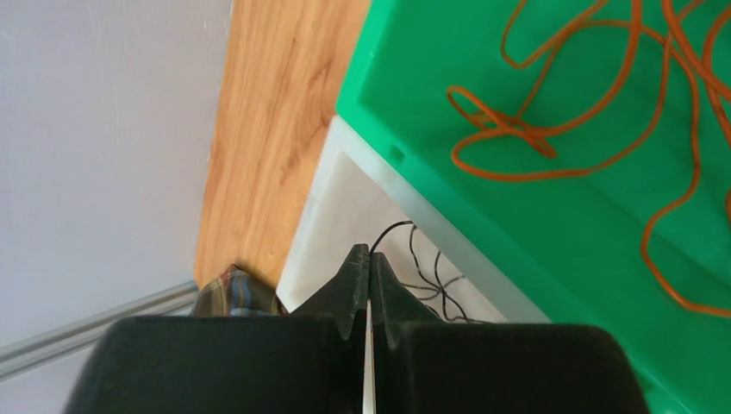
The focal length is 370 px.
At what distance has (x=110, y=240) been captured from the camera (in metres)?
0.438

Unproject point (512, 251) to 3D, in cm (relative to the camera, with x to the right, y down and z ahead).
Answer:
(3.9, 1.1, 10.3)

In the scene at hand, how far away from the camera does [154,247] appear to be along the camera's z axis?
19.39 inches

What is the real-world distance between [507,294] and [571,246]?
0.025 metres

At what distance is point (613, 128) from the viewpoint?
0.468 feet

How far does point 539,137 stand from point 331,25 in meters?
0.159

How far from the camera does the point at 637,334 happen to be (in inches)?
3.63

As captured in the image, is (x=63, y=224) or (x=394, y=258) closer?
(x=394, y=258)

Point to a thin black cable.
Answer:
(390, 228)

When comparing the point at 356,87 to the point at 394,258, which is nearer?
the point at 356,87

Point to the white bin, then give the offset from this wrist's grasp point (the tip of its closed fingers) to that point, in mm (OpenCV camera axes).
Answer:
[332, 216], offset (-18, -16, 24)

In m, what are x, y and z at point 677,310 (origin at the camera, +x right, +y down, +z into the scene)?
(0.088, 0.029, 0.106)

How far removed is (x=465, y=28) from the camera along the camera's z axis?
5.21 inches

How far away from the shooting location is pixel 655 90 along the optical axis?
0.429 ft

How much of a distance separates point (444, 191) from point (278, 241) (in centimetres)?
27.8

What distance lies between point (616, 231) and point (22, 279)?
544 mm

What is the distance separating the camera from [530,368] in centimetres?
3.2

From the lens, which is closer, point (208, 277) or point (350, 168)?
point (350, 168)

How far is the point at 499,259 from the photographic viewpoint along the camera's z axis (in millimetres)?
107
